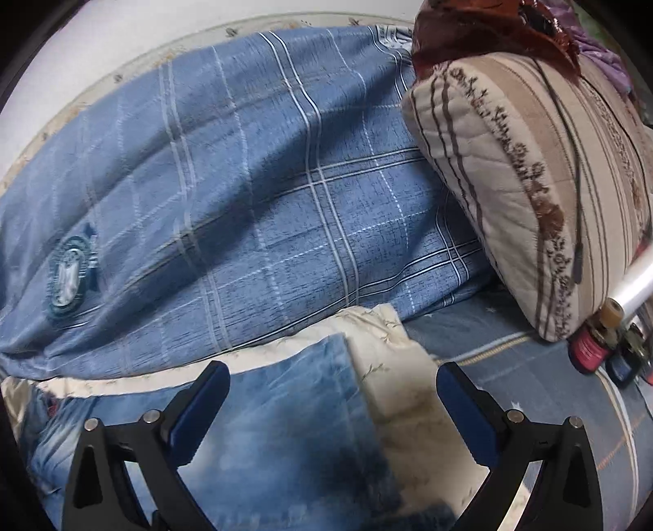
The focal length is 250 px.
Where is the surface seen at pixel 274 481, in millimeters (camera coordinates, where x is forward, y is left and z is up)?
(140, 41, -141)

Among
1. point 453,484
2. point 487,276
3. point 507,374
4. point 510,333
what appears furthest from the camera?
point 487,276

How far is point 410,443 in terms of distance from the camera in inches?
6.44

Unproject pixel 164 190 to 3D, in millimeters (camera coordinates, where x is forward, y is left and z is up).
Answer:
(233, 197, 116)

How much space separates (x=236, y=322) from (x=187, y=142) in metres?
0.224

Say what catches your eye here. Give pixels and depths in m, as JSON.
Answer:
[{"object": "striped cushion", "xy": [531, 172], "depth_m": 0.123}, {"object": "jeans", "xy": [294, 404], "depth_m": 0.192}, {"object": "blue plaid duvet", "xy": [253, 196], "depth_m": 0.240}]

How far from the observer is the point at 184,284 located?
0.824 ft

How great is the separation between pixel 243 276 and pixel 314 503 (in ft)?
0.744

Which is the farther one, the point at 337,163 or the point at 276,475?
the point at 337,163

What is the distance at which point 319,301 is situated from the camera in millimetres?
269

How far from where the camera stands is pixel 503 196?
0.509 ft

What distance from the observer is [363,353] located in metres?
0.222

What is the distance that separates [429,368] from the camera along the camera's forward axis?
201 mm

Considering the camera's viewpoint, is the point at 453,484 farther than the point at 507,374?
No

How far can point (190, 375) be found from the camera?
24.0cm

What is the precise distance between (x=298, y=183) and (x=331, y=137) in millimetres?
67

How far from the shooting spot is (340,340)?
219 millimetres

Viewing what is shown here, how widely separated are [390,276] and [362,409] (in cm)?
17.4
